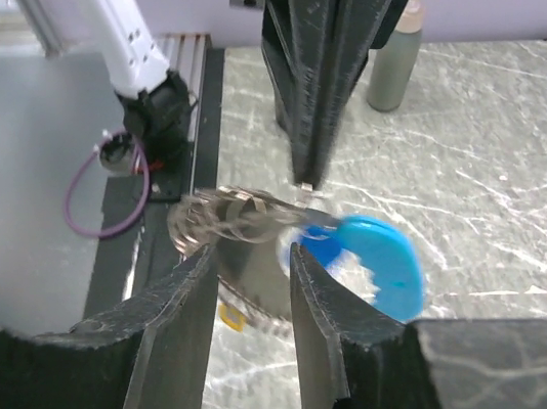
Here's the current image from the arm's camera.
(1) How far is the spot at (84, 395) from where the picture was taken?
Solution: Around 5.2 centimeters
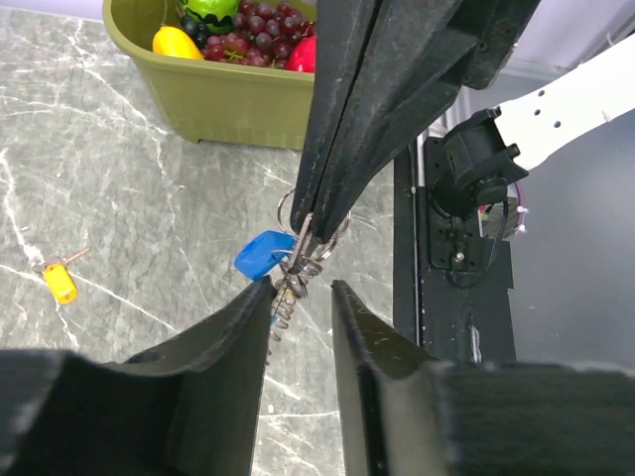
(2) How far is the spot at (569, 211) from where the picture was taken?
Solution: Around 55.4 centimeters
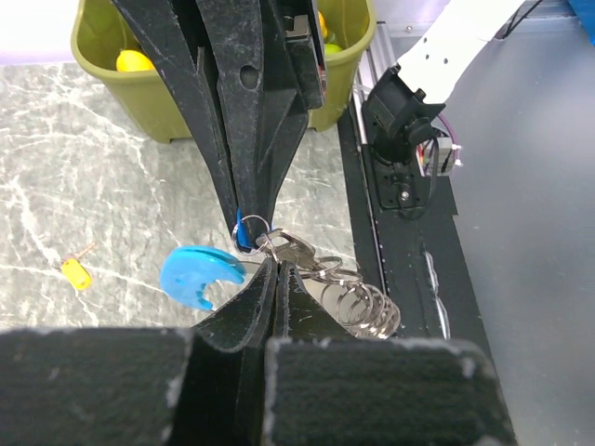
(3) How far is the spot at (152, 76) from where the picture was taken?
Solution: Around 42.4 centimeters
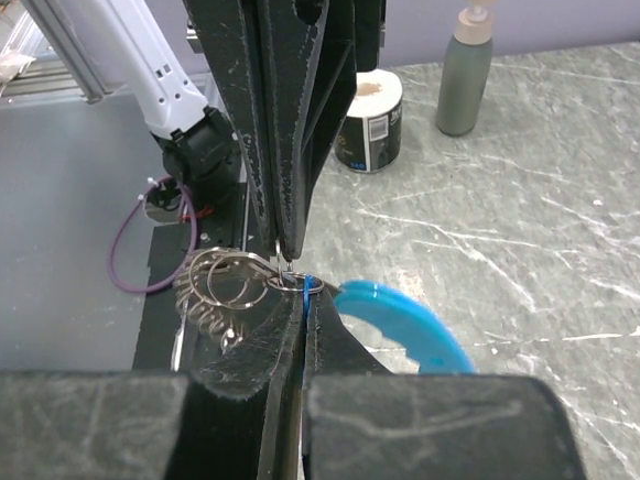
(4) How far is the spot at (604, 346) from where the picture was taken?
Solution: Around 46.1 centimeters
